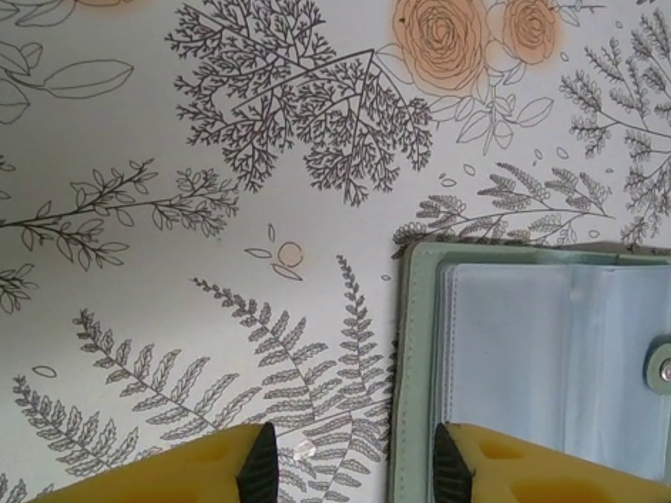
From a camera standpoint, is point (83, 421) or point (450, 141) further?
point (450, 141)

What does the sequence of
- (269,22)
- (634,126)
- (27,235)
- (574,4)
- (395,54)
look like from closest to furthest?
(27,235), (269,22), (395,54), (574,4), (634,126)

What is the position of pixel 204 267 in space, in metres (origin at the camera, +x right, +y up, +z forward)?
(-0.035, -0.004, 0.148)

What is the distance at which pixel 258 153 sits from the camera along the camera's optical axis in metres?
0.15

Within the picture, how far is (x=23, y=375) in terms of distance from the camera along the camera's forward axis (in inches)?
5.08

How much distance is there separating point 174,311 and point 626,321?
0.17 metres

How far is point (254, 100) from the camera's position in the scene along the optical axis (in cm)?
15.2

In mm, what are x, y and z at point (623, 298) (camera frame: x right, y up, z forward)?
(111, -18, 211)

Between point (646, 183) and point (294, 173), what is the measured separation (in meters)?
0.17

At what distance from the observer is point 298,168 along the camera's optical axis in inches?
6.28

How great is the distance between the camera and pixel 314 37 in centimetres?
16.0

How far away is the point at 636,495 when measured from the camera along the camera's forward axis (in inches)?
2.53

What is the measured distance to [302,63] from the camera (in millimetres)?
159

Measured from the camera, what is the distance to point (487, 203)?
0.638ft

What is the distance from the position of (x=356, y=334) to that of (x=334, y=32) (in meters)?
0.09

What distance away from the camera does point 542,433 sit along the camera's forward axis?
7.79 inches

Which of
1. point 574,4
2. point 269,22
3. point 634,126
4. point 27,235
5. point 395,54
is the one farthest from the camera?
point 634,126

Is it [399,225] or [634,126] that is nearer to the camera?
[399,225]

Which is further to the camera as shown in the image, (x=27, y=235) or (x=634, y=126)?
(x=634, y=126)

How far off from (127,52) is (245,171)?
0.04 m

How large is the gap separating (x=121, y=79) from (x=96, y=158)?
21mm

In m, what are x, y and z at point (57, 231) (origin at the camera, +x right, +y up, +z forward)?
(-0.065, 0.005, 0.131)

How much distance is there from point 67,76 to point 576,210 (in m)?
0.18
